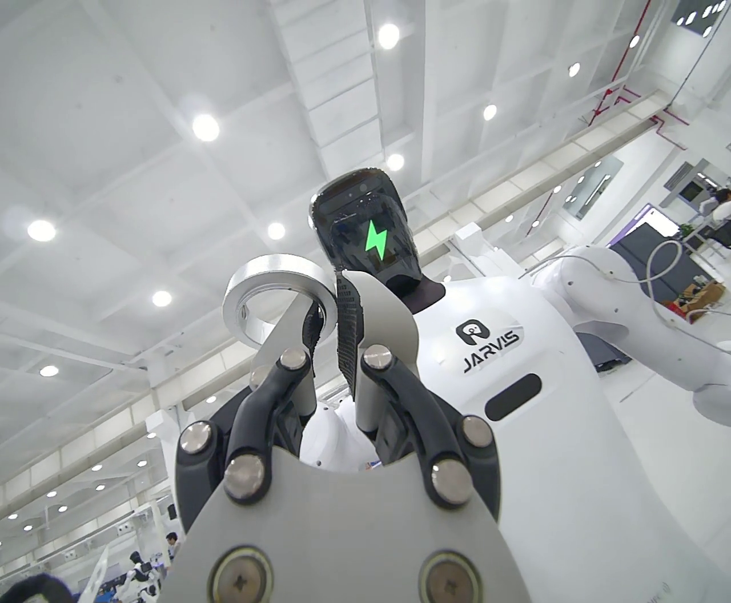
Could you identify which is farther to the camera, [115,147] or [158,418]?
[158,418]

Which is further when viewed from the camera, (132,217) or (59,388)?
(59,388)

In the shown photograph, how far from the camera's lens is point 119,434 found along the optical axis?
14.197 feet

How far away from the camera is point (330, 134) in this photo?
114.35 inches

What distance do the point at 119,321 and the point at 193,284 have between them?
1093 millimetres

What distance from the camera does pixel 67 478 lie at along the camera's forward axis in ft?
14.643

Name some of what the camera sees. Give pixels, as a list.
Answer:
- ring (274, 304)

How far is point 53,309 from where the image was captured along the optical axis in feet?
10.060

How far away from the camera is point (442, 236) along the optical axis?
4323 mm

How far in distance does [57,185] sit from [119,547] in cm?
612.8

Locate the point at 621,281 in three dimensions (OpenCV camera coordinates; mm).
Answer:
(369, -16, 345)

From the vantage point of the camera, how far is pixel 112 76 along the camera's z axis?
189.7 centimetres

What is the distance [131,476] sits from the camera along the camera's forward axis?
5241 millimetres

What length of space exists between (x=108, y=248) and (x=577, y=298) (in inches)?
154.77

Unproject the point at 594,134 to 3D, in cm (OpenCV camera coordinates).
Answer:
(406.8, -265.2, 416.3)

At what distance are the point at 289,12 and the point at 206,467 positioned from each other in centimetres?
296.2

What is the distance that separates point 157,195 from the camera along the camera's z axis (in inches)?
106.93

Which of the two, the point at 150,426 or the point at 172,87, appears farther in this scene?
the point at 150,426
